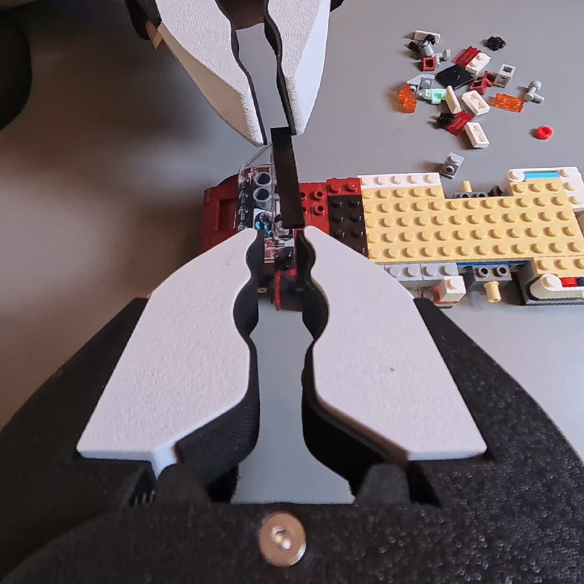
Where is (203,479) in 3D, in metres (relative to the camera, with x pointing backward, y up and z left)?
(-0.075, -0.033, 0.016)

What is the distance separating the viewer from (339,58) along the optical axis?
25.4cm

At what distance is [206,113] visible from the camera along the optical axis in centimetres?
24.0

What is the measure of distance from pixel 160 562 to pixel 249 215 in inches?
5.06

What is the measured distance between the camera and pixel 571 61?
0.245m

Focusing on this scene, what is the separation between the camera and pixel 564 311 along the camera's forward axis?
0.188 meters

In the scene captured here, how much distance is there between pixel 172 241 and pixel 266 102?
0.109m

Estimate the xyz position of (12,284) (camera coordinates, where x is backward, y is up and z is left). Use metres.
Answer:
(-0.201, 0.006, 0.144)

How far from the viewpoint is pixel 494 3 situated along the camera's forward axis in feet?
0.882

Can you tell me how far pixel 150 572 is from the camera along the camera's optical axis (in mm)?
49

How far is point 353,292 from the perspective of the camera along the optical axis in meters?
0.098

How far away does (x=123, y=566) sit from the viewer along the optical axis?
0.050 m

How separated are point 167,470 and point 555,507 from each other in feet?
0.183

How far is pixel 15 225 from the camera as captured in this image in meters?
0.214

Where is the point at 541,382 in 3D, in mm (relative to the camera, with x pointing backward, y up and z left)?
(-178, -37, -106)
